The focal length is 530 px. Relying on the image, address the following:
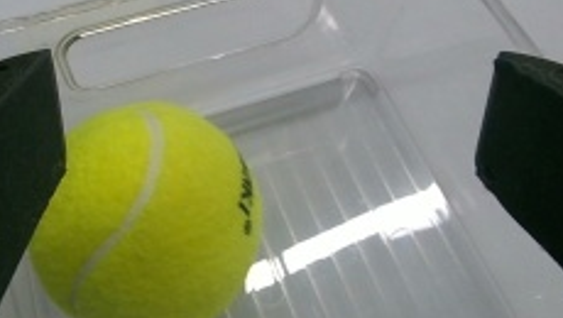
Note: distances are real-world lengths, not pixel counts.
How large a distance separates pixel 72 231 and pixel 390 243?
11.3 cm

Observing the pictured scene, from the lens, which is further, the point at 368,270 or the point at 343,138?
the point at 343,138

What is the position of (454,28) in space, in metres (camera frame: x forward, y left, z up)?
(0.246, -0.078, 0.060)

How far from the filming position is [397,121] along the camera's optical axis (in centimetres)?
21.9

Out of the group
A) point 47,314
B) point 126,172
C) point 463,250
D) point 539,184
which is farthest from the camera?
point 463,250

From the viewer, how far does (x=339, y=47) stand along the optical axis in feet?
0.763

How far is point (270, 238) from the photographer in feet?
0.630

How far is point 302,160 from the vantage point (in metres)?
0.207

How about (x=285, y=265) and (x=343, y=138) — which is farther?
(x=343, y=138)

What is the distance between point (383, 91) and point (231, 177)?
0.107 m

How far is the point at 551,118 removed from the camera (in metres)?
0.087

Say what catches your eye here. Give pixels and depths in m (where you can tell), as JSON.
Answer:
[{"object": "yellow tennis ball", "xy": [148, 221], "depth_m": 0.128}, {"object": "clear plastic tray", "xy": [209, 6]}]

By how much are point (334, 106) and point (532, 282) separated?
0.312 ft

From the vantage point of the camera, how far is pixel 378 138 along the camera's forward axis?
0.704 feet

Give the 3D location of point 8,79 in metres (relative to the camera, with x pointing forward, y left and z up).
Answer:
(0.082, 0.044, 0.013)

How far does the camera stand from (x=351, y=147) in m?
0.211

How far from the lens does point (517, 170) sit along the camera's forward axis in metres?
0.094
